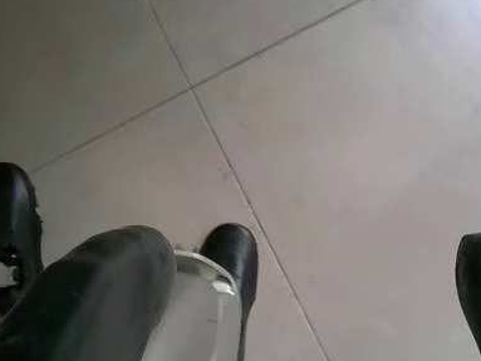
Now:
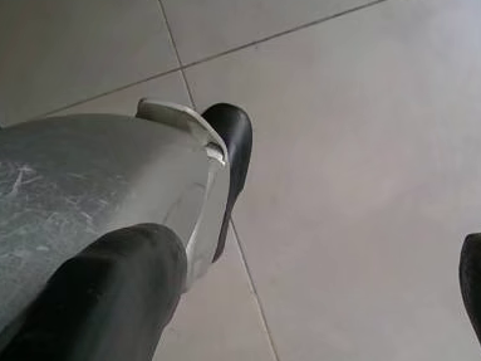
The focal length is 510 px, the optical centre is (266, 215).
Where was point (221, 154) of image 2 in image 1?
moved
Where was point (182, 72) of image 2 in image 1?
[193, 91]
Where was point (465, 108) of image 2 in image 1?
[466, 81]
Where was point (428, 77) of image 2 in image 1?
[426, 58]
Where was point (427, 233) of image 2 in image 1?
[453, 207]
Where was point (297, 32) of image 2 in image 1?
[295, 36]
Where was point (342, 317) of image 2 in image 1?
[385, 306]
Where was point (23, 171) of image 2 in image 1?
moved
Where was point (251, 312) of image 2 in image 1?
[295, 316]
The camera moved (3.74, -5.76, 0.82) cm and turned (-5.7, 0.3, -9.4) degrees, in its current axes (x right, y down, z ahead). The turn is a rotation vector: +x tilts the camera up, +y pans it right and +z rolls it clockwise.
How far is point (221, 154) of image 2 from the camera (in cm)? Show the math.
Same point in image 1: it moved, so can't triangulate
Depth ~ 25.7 cm
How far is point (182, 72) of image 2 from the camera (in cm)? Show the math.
Same point in image 1: (193, 91)
Lens distortion: small
With the camera's turn undone = (193, 91) rotated by (5.7, -0.3, 9.4) degrees = (214, 25)
Disparity in y = 25 - 72 = -47 px
Pixels from centre = 25 - 215 = -190 px
Depth = (focal length * move down - pixels from centre * move ahead) / disparity = (510 * (-5.76) - (-190) * 0.82) / (-47) = (-2937.6 - (-155.8)) / (-47) = -2781.8 / (-47) = 59.2 cm
